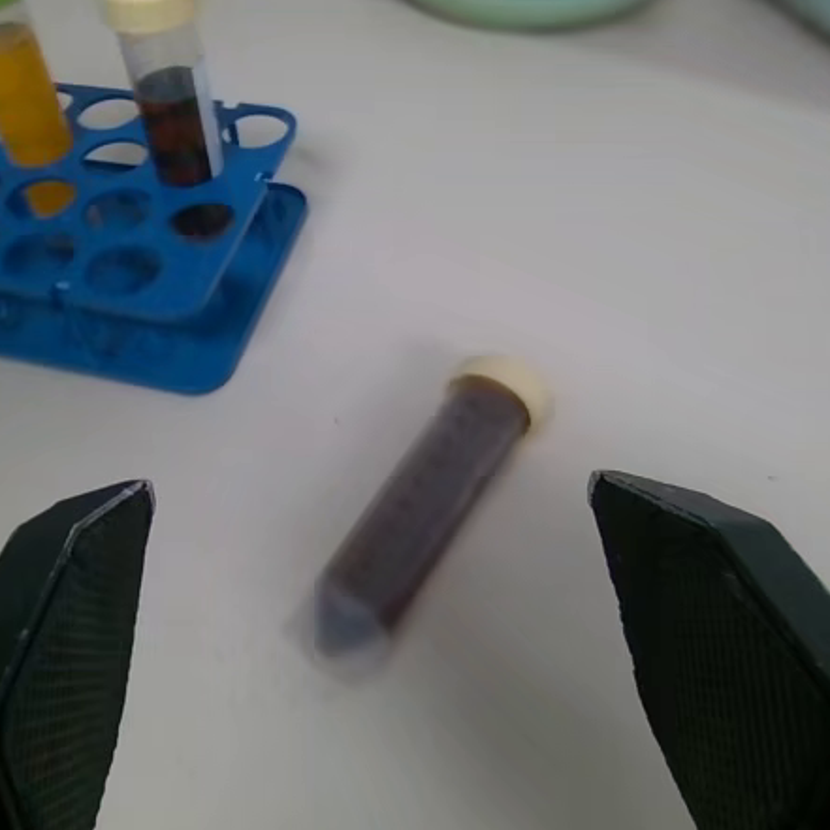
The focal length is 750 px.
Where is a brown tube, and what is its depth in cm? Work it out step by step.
Pixel: (426, 512)
Edge pixels: (384, 482), (458, 534)
Size in the image = √((458 − 384)² + (534 − 482)²) = 90 px
Real size ≈ 2.8 cm
Depth = focal length × real size ÷ size in the image = 750 × 2.8 ÷ 90 = 23.3 cm
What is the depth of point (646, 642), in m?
0.087
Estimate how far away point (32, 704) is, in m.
0.063
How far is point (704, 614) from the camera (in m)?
0.074
